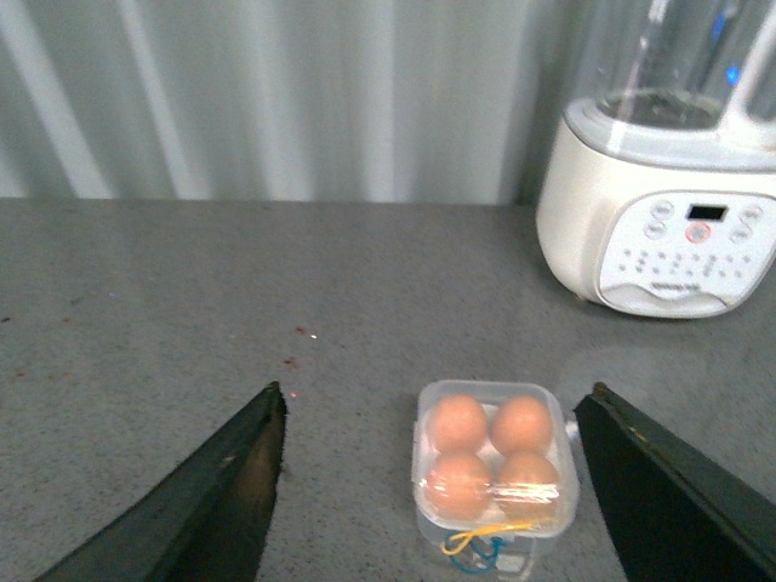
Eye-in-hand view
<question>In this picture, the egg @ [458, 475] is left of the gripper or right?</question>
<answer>right</answer>
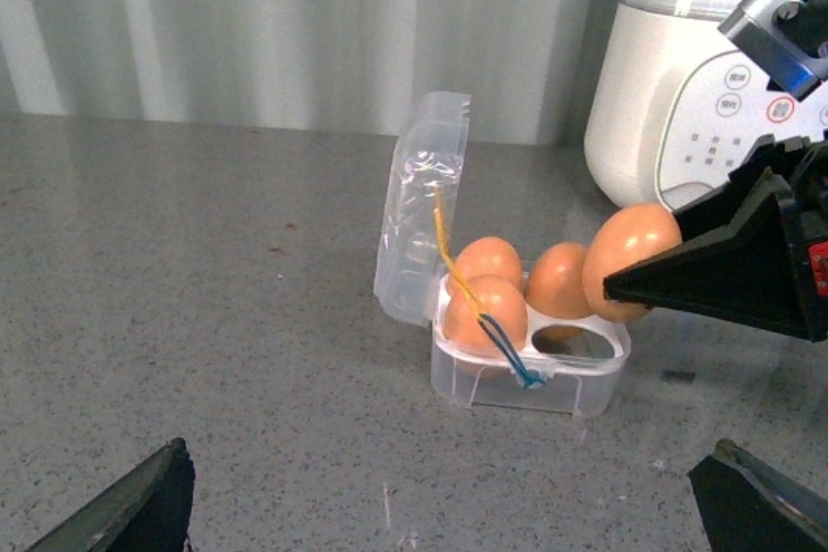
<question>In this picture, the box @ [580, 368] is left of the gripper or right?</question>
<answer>right</answer>
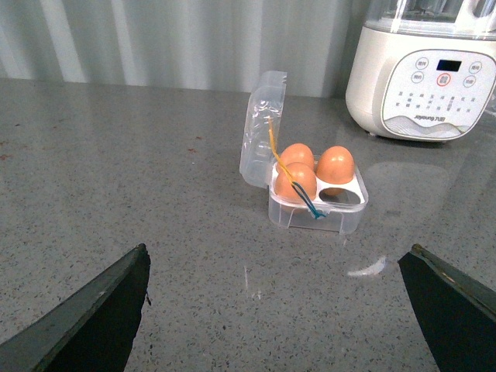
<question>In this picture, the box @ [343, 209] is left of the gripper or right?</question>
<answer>right</answer>
